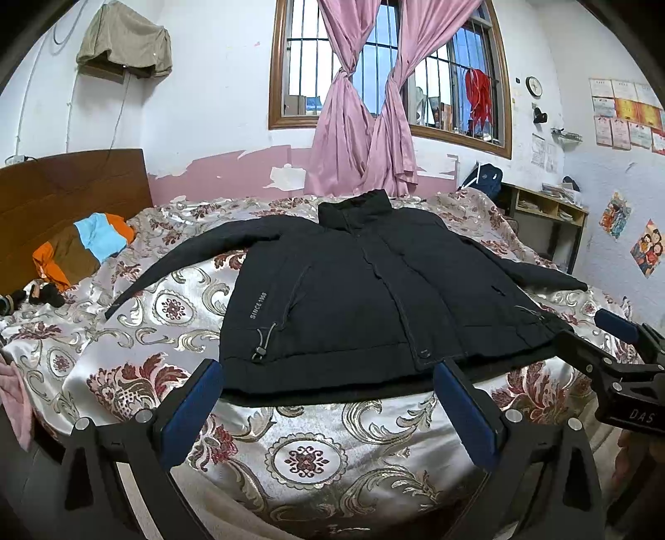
Query: Pick the farther one: the surface at [505, 415] or the surface at [301, 439]. Reply in plain English.
Result: Looks like the surface at [301, 439].
Query: Find the distance between the surface at [311, 114] and the camera. In cm, please. Reply in plain English.
Result: About 133.3 cm from the camera.
Query: Does the surface at [283, 379] lie farther from the camera than the surface at [214, 156]?
Result: No
Query: what is distance of the surface at [540, 329] to the camera
In cm, please. Reply in plain English.
Result: Roughly 26.4 cm from the viewpoint.
Query: Judging from the image, how far is the surface at [283, 379] from the surface at [311, 114] (cm)? Reply in plain English.
Result: About 160.9 cm.
Query: distance from camera to the surface at [182, 379] (cm)? Reply in plain English.
Result: That's 24.4 cm.
Query: Work out how far the surface at [214, 156] is from the surface at [182, 379]. In cm, please. Reply in plain English.
Result: It's about 155.1 cm.
Query: Now find how far the surface at [540, 329] is from the surface at [505, 415]. In cm, please. Reply in plain English.
Result: The distance is about 31.4 cm.
